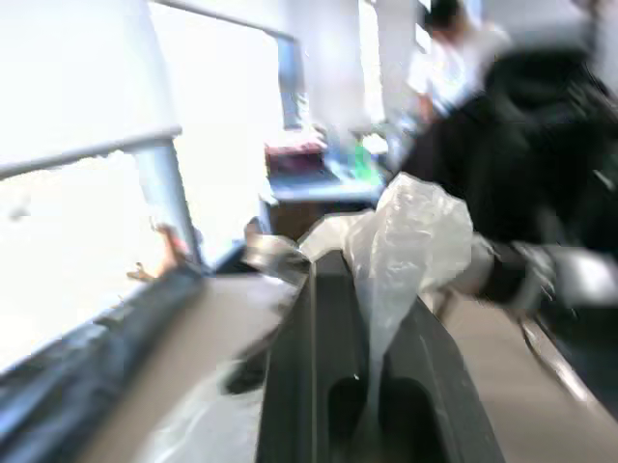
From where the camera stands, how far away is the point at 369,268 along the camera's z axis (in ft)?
0.238

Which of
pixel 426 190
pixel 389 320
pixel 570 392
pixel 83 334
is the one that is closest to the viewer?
pixel 389 320

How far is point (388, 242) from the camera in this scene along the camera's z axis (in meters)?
0.074

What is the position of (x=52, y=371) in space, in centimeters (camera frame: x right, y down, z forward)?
(-30.6, 16.4, 45.9)

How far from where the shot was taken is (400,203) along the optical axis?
8.4cm

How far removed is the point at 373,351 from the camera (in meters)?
0.062

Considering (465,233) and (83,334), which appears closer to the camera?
(465,233)

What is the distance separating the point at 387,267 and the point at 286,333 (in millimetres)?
22

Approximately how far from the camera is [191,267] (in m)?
0.768

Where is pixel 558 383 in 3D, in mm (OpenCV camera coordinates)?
(268, 157, 402)

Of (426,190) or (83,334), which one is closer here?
(426,190)

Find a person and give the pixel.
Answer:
(454, 48)

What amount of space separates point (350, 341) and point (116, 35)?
1060 millimetres

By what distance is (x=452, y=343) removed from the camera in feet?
0.206

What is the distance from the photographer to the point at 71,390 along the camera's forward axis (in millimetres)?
429

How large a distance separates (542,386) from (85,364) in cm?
52.5

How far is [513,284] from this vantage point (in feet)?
1.041

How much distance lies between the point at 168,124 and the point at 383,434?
1149 millimetres
